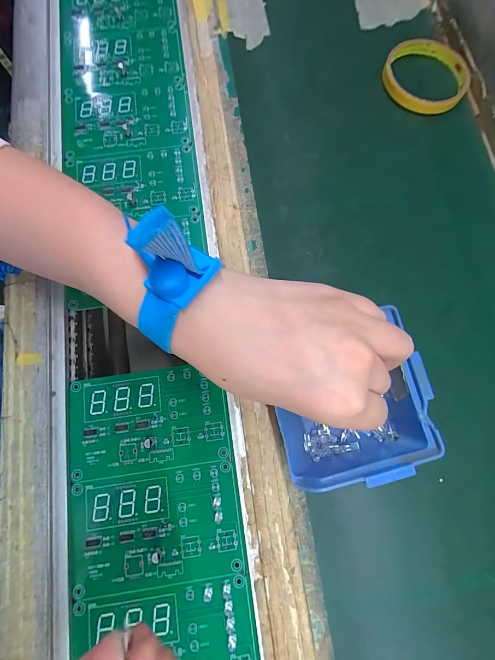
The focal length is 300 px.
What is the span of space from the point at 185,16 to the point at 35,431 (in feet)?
1.583

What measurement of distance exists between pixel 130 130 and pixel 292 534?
0.389 m

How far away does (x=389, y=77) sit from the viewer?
11.50 inches

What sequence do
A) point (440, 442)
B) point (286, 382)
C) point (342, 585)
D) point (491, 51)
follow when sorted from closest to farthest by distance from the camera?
point (286, 382), point (440, 442), point (342, 585), point (491, 51)

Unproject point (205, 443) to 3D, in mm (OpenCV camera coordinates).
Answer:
(-33, 89, 240)

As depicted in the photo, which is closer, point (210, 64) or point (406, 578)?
point (406, 578)

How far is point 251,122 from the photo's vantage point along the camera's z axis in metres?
0.292

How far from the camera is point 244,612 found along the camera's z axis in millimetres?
214

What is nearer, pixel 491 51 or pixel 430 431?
pixel 430 431

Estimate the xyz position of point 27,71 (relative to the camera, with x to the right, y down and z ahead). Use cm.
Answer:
(-22.7, -26.7, 31.4)

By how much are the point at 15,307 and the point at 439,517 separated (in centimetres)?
36.8

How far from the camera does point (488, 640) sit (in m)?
0.205

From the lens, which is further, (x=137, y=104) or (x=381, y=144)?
(x=137, y=104)

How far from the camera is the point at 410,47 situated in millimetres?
302

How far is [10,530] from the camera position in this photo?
0.216 meters

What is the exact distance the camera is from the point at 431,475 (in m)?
0.228

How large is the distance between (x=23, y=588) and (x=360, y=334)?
278 mm

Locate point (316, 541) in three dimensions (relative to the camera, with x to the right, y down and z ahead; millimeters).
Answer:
(49, 149, 215)

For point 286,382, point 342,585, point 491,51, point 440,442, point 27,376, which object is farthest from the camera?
point 491,51

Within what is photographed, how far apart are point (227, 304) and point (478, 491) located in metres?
0.236

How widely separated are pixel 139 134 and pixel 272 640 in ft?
1.433

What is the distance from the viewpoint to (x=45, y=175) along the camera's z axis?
183mm

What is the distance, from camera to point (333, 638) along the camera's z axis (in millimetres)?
202
